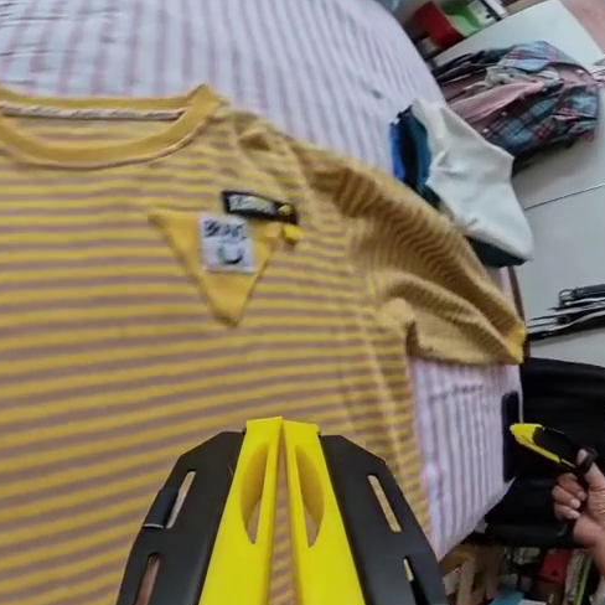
The scene depth at the yellow striped hoodie at (44, 355) is 16.4 cm.
Along the camera's viewing axis, pixel (89, 525) is 14.5 cm out.
In the real scene, the yellow striped hoodie at (44, 355) and pixel (287, 379) are separated by 17.0 cm, point to point.
The distance between the lens and pixel (287, 379) is 26.1 cm.
The camera sees pixel (82, 503) at a depth of 14.7 cm.
Depth comparison of pixel (337, 156) and pixel (497, 306): the farther is pixel (497, 306).
